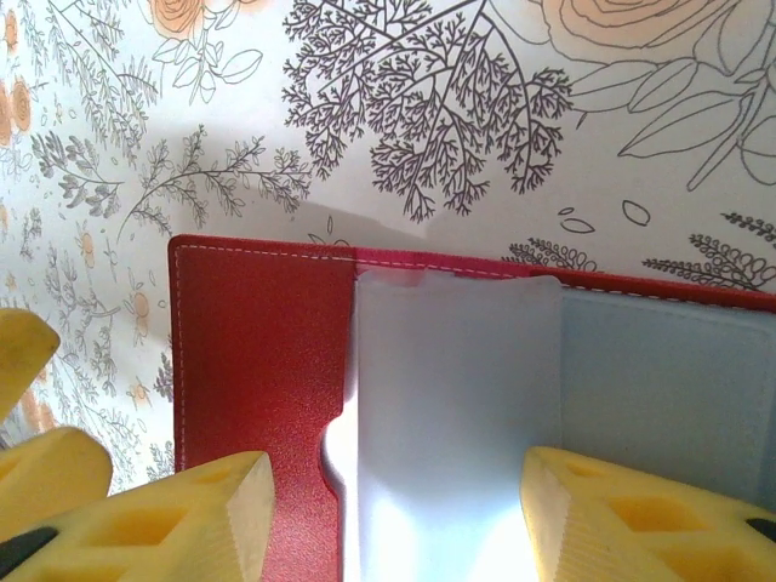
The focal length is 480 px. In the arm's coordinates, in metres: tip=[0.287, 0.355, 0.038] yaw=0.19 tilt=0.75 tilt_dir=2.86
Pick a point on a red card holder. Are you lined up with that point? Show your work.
Red card holder: pixel (262, 308)
Going straight down, the gripper lands at: (423, 454)
Error right in the picture ~ -0.052 m
Error up in the picture ~ 0.027 m
Picture right, in the arm's axes = (cos(yaw), sin(yaw)) = (cos(0.19), sin(0.19)) = (0.982, 0.189)
Picture up, in the arm's axes = (-sin(yaw), cos(yaw)) = (-0.189, 0.982)
Move = error right * picture right + error up * picture up = -0.052 * (0.982, 0.189) + 0.027 * (-0.189, 0.982) = (-0.056, 0.017) m
Target = tip + move = (0.287, 0.355) + (-0.056, 0.017) = (0.231, 0.372) m
Distance to move = sqrt((-0.056)**2 + 0.017**2) = 0.059 m
Lined up (within 0.02 m)? 0.059 >= 0.02, so no
